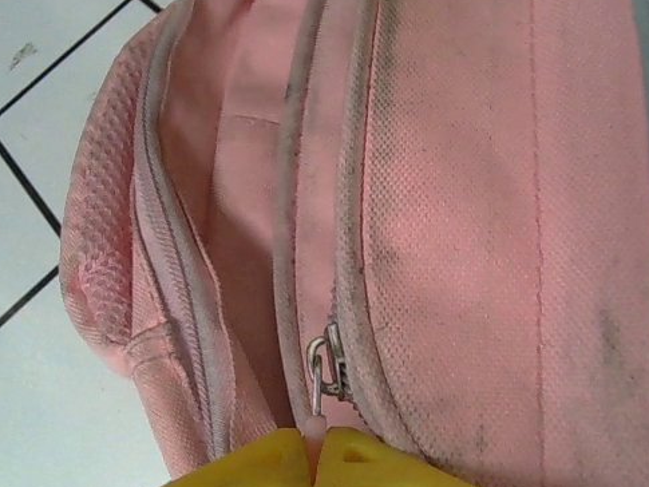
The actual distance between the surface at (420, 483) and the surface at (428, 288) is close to 3.5 cm.
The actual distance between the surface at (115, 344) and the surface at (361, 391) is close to 7.0 cm.
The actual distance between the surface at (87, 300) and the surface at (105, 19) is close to 18.9 cm.
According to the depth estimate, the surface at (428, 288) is 9.4 cm from the camera.
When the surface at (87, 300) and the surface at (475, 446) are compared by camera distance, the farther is the surface at (87, 300).
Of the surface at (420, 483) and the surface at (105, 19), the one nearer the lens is the surface at (420, 483).
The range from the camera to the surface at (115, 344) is 12.8 cm.
